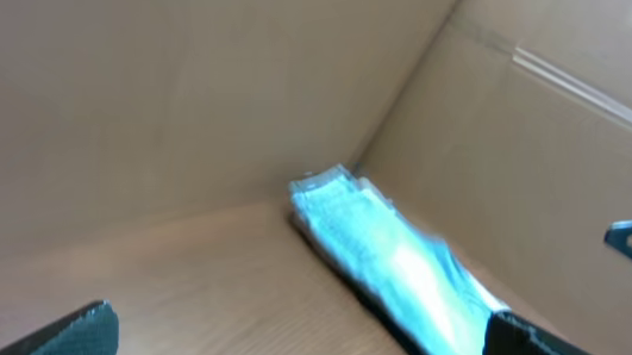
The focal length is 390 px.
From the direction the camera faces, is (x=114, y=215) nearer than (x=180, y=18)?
No

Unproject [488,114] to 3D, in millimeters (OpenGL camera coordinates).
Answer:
(413, 149, -940)

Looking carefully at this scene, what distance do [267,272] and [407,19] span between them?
22.93 inches

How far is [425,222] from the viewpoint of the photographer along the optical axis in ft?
3.487

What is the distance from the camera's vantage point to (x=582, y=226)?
0.856 metres

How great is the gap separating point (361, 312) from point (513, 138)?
1.810 feet

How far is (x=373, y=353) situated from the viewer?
62.7 cm

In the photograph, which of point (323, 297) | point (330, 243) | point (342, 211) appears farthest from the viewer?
point (342, 211)

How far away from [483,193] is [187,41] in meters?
0.779

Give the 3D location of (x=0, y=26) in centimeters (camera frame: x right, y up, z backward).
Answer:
(-30.1, 14.4, -36.0)

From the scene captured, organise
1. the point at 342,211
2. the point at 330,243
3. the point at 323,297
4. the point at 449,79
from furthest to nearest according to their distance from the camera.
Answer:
the point at 449,79
the point at 342,211
the point at 330,243
the point at 323,297

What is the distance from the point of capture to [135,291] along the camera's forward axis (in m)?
0.554

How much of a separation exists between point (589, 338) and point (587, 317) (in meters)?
0.051

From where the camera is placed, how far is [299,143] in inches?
33.02

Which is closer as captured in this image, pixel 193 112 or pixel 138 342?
pixel 138 342

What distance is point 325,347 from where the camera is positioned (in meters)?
0.600

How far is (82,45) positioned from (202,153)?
0.269 m

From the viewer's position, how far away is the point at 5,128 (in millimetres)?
419

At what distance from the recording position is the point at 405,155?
1.074m

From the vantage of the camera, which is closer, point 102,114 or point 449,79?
point 102,114

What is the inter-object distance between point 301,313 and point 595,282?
26.60 inches

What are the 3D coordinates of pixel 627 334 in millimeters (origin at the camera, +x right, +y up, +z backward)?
(670, -337, -836)

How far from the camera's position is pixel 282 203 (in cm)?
88.5
